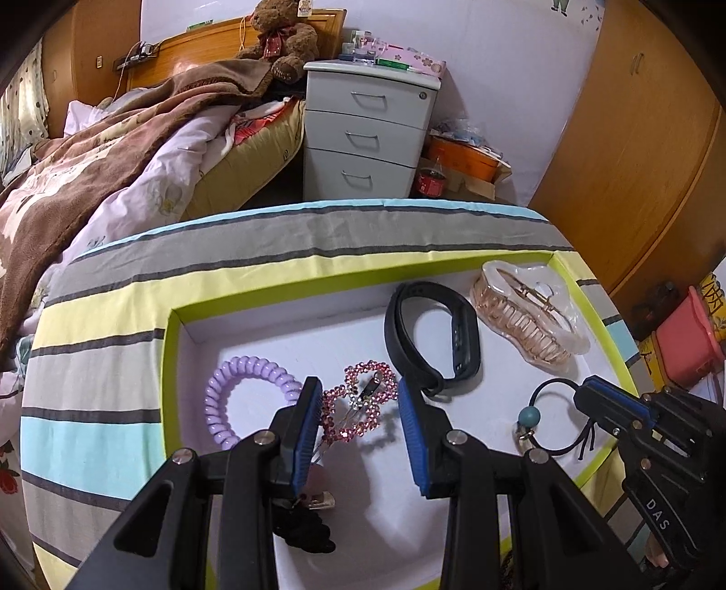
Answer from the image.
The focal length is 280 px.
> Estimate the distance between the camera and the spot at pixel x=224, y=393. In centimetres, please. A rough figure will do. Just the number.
13
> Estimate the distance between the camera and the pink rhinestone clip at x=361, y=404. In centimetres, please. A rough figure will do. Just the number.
12
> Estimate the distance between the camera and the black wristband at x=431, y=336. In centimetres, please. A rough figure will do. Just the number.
16
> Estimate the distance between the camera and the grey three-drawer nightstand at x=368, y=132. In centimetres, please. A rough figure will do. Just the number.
73
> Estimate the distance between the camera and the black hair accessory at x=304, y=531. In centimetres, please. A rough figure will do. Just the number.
8
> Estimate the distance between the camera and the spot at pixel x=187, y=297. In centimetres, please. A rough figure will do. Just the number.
16
